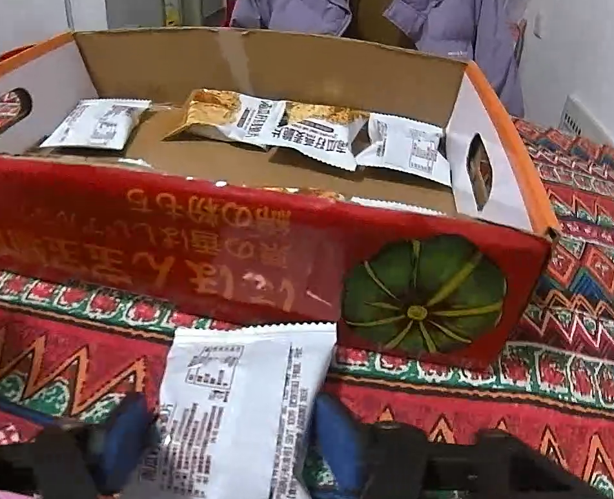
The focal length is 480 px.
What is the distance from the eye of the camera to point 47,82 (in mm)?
317

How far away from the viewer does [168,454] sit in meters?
0.119

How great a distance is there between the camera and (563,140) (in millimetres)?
409

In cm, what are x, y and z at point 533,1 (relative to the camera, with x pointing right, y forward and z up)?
(83.4, 140.8, 88.3)

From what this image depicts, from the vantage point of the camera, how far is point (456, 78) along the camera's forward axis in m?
0.323

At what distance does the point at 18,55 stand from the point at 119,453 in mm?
319

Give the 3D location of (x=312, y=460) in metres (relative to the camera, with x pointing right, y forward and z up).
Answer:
(0.003, 0.135, -0.063)

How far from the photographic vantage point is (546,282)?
9.19 inches

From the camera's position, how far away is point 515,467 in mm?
80

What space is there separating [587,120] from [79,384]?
4.013 feet

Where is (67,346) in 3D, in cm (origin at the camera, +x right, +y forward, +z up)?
(-9.6, 17.3, -3.9)

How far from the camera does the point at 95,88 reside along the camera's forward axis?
0.370m

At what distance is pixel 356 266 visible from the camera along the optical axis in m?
0.158

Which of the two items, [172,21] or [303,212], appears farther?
[172,21]

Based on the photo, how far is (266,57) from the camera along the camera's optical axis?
0.340 meters

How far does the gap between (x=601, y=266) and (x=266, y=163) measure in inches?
8.58

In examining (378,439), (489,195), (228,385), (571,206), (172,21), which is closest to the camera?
(378,439)

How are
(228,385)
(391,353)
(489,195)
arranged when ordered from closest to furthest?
(228,385) < (391,353) < (489,195)

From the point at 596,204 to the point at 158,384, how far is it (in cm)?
32.4

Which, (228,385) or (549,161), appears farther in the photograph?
(549,161)

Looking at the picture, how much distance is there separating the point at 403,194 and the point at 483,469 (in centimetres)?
21.7

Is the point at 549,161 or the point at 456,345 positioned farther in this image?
the point at 549,161

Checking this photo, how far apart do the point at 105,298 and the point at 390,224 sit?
0.417 ft
